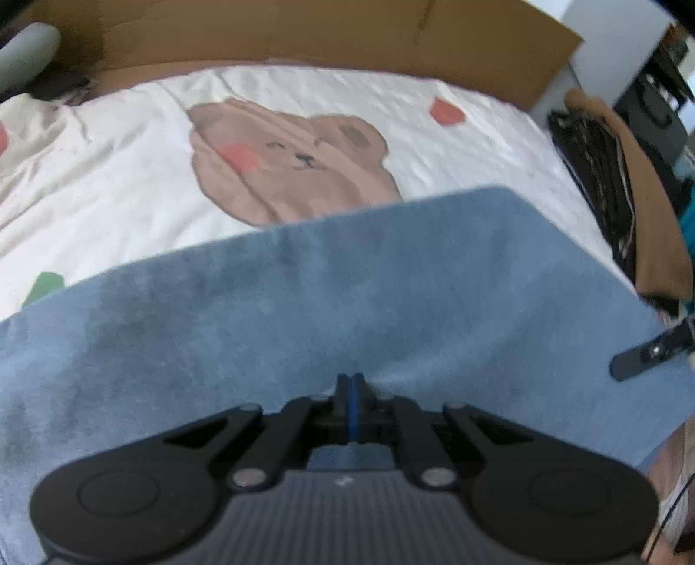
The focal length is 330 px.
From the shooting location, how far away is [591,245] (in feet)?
1.014

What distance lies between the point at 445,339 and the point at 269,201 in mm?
157

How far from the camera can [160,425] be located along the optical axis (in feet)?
0.444

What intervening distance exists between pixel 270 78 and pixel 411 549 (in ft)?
1.395

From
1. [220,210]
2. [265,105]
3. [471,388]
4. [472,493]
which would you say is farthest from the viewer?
[265,105]

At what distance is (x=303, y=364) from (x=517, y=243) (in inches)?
7.24

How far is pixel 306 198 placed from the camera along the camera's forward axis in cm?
23.7

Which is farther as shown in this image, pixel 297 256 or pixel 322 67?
pixel 322 67

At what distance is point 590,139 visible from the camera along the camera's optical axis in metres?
0.318

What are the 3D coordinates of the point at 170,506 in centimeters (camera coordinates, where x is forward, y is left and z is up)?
(4.8, 3.4, -3.7)

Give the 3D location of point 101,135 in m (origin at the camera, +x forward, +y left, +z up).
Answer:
(0.217, 0.241, 0.175)

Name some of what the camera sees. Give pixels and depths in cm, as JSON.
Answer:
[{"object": "brown bear", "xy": [249, 167], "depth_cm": 23.7}, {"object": "blue denim garment", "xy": [347, 304], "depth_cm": 18.3}]

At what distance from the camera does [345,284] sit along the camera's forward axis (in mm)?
186

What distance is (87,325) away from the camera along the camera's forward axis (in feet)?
0.410

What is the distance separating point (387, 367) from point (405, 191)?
0.163m

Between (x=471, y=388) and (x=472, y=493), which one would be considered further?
(x=471, y=388)

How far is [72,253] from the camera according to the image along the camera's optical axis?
0.568 feet

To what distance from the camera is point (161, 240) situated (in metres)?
0.196
